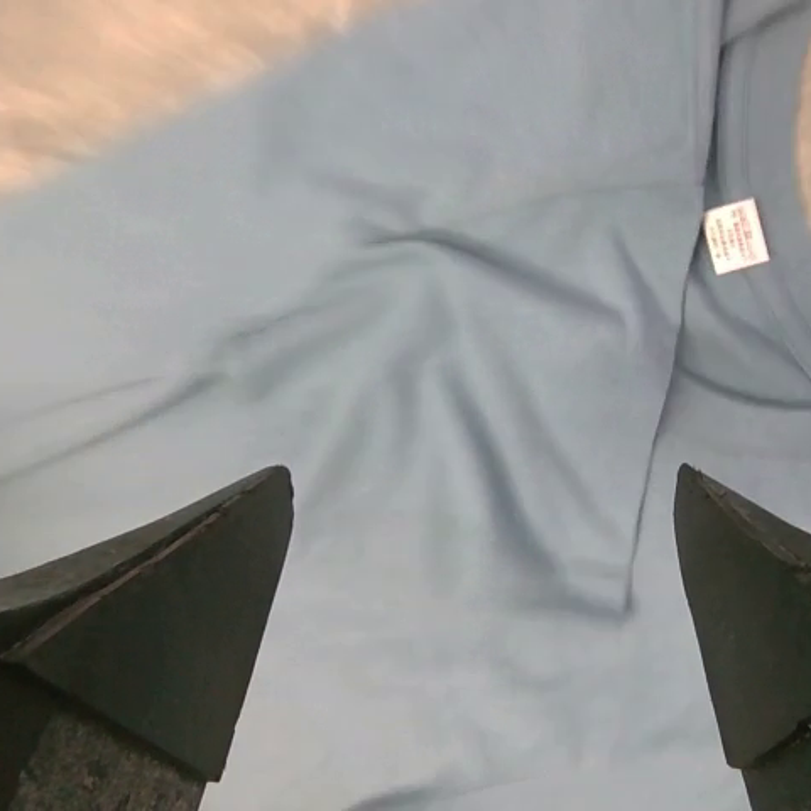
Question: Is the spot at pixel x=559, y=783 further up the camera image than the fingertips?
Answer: No.

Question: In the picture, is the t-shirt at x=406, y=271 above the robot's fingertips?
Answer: Yes.

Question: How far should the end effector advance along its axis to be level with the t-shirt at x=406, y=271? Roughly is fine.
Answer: Around 15 centimetres.

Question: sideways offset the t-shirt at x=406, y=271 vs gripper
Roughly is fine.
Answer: 4 centimetres to the left.

